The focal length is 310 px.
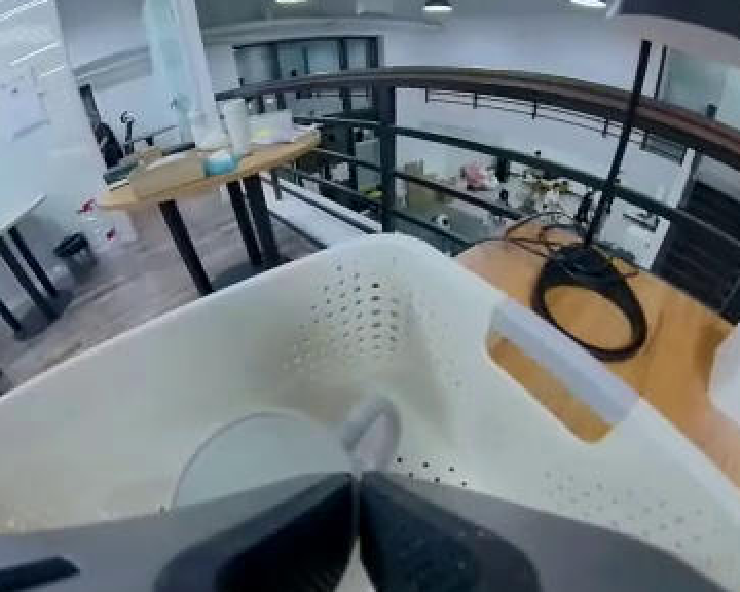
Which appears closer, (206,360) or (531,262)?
(206,360)

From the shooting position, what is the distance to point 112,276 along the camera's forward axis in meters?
1.969

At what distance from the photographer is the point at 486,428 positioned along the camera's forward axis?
168 millimetres

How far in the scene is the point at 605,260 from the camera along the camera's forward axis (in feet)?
1.242

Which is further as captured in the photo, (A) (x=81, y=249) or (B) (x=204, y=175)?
(A) (x=81, y=249)

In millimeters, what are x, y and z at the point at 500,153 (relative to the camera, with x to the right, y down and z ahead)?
(402, -444, 887)

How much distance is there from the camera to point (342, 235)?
188.7 cm

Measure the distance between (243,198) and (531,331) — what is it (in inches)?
68.64

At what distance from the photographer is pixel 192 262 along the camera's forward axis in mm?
1364

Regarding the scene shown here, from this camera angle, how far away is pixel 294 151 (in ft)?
3.403

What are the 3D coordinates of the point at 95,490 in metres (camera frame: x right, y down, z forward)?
(-0.193, 0.134, 0.147)

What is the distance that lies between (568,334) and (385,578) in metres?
0.316

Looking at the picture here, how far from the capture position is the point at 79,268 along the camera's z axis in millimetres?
2007

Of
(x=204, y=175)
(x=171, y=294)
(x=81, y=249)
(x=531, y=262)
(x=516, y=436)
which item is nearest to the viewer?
(x=516, y=436)

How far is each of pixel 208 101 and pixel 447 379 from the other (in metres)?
3.006

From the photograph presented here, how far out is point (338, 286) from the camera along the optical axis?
0.191 m

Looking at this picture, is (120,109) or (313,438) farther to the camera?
(120,109)

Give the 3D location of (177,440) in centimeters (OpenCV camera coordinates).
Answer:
(-13.2, 9.8, 17.7)

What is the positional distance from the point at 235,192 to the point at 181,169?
0.739 meters

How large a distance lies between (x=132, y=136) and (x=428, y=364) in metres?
5.088

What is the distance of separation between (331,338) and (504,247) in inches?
13.39

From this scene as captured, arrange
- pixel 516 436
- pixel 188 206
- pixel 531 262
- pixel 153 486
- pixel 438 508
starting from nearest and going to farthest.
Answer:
1. pixel 438 508
2. pixel 516 436
3. pixel 153 486
4. pixel 531 262
5. pixel 188 206

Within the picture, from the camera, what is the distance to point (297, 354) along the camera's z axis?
19.9 cm
